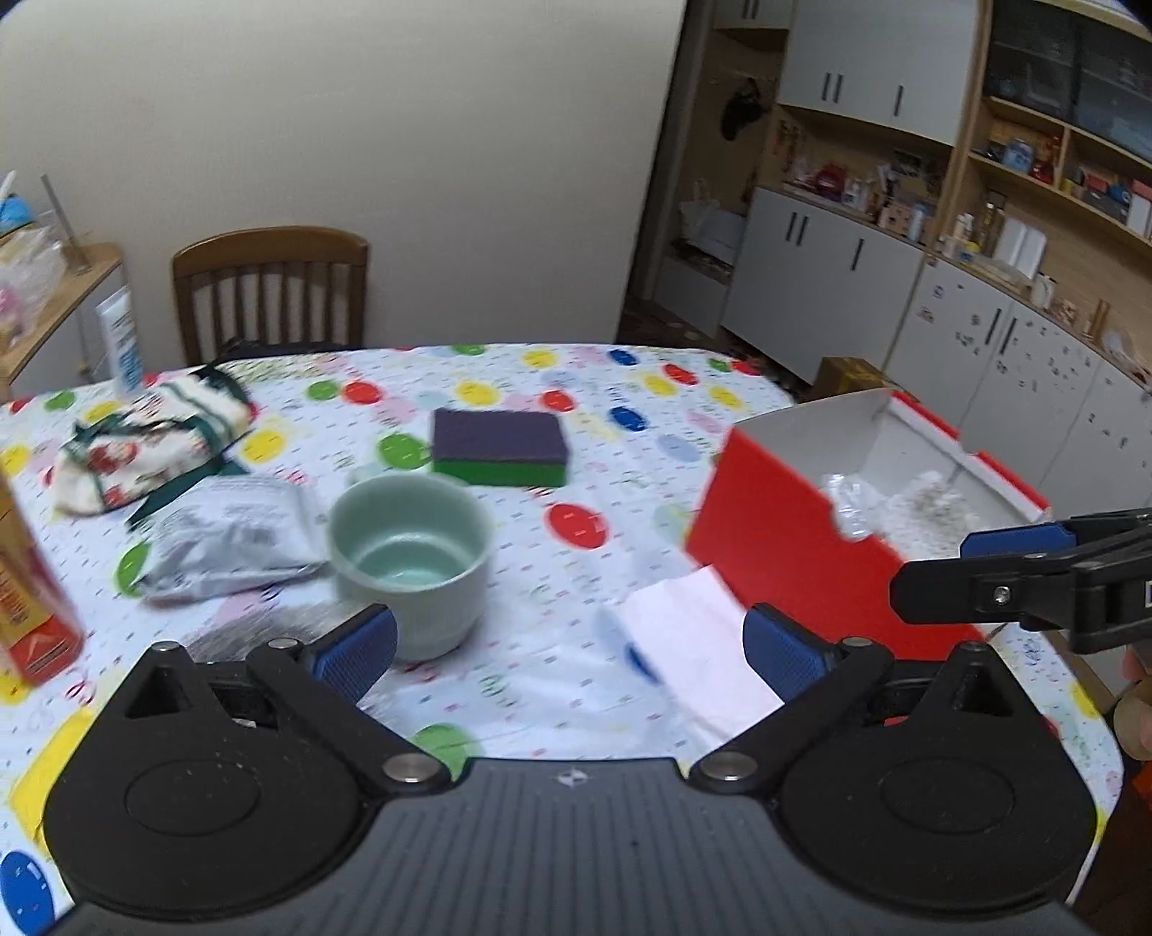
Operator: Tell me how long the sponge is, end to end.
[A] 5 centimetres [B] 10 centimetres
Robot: B
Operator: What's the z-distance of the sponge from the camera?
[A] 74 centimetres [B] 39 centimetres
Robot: B
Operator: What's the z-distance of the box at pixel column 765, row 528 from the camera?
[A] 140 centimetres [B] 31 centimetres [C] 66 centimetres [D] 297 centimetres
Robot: B
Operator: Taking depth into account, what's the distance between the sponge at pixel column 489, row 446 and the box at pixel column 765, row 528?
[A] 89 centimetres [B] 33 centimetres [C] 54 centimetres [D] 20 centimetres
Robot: D
